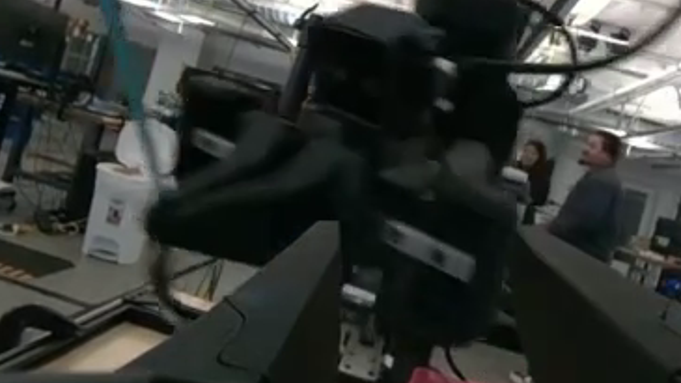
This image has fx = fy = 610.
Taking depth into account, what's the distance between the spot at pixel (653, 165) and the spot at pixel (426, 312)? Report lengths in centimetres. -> approximately 543.4 centimetres
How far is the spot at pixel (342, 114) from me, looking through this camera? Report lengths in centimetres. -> approximately 27.9 centimetres
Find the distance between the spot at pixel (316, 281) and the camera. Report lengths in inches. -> approximately 3.2 inches
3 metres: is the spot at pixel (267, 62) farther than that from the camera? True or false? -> true
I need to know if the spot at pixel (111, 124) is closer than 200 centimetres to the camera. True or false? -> false
